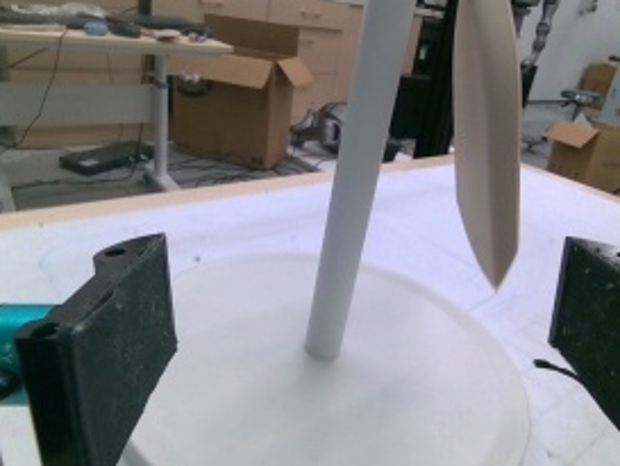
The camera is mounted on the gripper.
From this vantage point, how far off is the spot seen at (355,160) (centimeters)? Digits only. 20.7
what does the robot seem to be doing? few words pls approaching an upright stand on a table
What is the distance between the camera and the surface at (332,69) (centimeters)? Digits only. 317.3
Can you tell if the surface at (457,298) is more than 80 centimeters away from the camera? (Y/N) N
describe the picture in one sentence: Two black gripper fingers flank a pale upright pole on a round white base, with a beige pointed piece hanging beside it and cardboard boxes in the room behind.
Along the viewing direction, how far away is the surface at (605,42) (centimeters)? Digits only. 466.4
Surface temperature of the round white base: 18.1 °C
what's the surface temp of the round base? The round white base's surface is at 18.1 °C.
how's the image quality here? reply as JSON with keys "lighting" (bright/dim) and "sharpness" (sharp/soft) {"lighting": "bright", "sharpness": "soft"}
